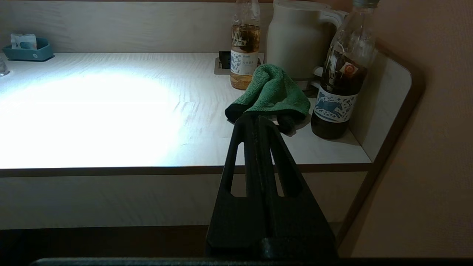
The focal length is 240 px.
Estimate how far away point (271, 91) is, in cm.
43.7
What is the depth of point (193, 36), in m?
0.744
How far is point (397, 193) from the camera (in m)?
0.373
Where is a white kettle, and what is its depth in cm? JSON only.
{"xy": [299, 38], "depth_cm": 47.6}
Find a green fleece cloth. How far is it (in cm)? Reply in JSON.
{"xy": [273, 97], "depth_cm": 43.8}
